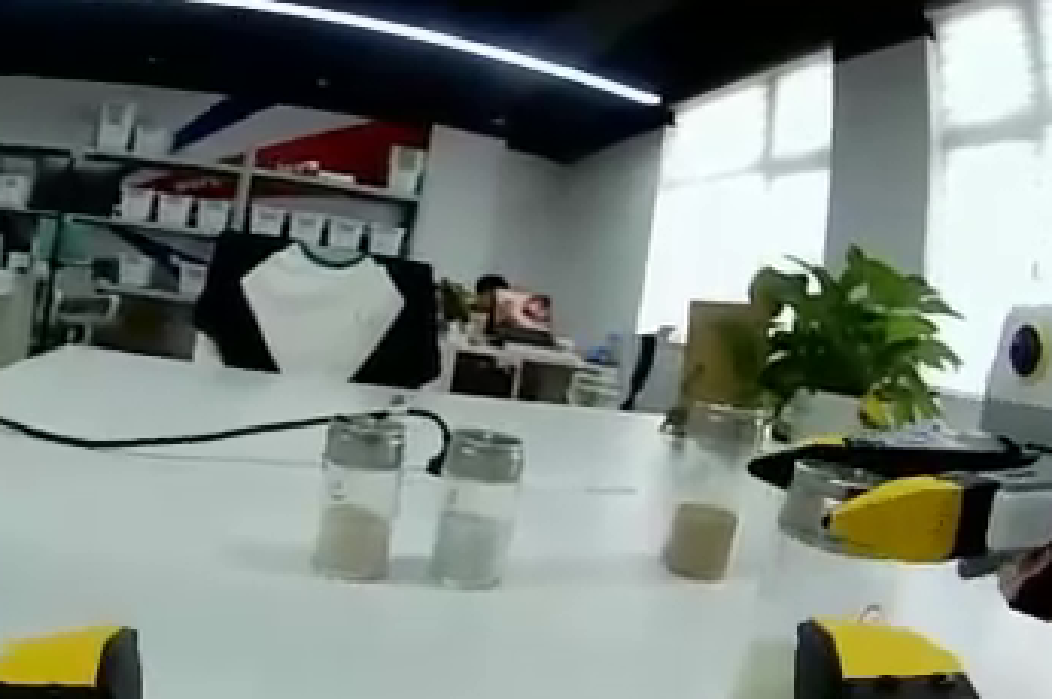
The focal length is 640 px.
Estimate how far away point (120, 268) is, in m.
4.53
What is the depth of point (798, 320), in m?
0.90
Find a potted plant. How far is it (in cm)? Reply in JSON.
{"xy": [855, 344], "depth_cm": 82.1}
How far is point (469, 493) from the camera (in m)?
0.35
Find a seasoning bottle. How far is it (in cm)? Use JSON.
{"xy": [363, 442], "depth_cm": 34.0}
